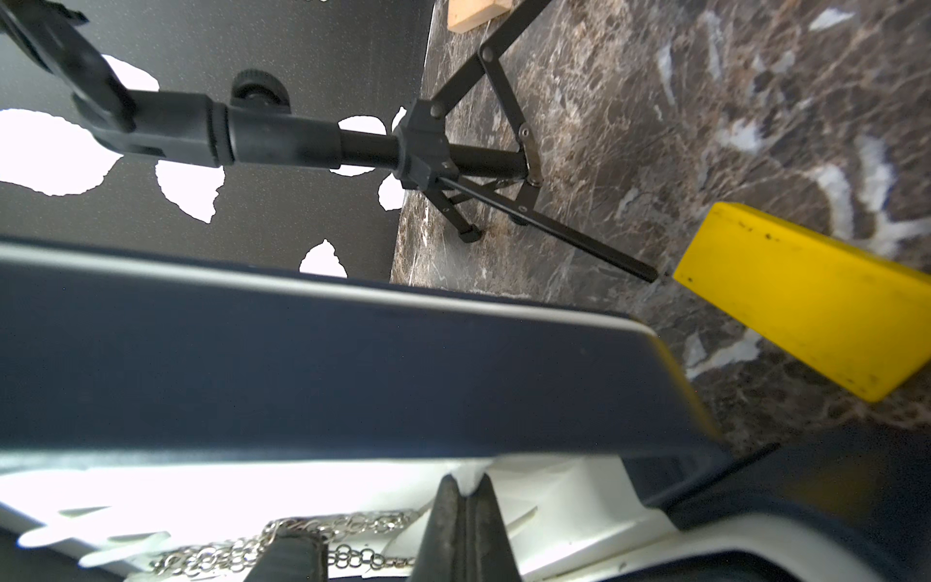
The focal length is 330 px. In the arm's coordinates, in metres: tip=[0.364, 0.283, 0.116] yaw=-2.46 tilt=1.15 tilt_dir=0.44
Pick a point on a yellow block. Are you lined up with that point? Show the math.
Yellow block: pixel (832, 301)
Going straight down, the gripper lands at: (685, 404)
Error right in the picture ≈ 0.037 m
Error up in the picture ≈ 0.051 m
Picture right, in the arm's axes = (cos(yaw), sin(yaw)) = (cos(-2.46), sin(-2.46)) = (-0.777, -0.630)
Picture up, in the arm's axes = (-sin(yaw), cos(yaw)) = (0.630, -0.777)
Move = error right * picture right + error up * picture up = 0.037 * (-0.777, -0.630) + 0.051 * (0.630, -0.777) = (0.003, -0.063) m
New position = tip + move = (0.364, 0.283) + (0.003, -0.063) = (0.367, 0.220) m
Distance to move = sqrt(0.003^2 + (-0.063)^2) = 0.063 m
Lined up (within 0.02 m)? 0.063 >= 0.02, so no
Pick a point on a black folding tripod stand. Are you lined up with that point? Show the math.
Black folding tripod stand: pixel (182, 128)
Going straight down, the gripper lands at: (685, 404)
Error right in the picture ≈ -0.075 m
Error up in the picture ≈ 0.098 m
Picture right, in the arm's axes = (cos(yaw), sin(yaw)) = (cos(-2.46), sin(-2.46)) = (-0.777, -0.630)
Picture up, in the arm's axes = (-sin(yaw), cos(yaw)) = (0.630, -0.777)
Move = error right * picture right + error up * picture up = -0.075 * (-0.777, -0.630) + 0.098 * (0.630, -0.777) = (0.120, -0.029) m
New position = tip + move = (0.364, 0.283) + (0.120, -0.029) = (0.484, 0.254) m
Distance to move = sqrt(0.120^2 + (-0.029)^2) = 0.123 m
Lined up (within 0.02 m)? 0.123 >= 0.02, so no
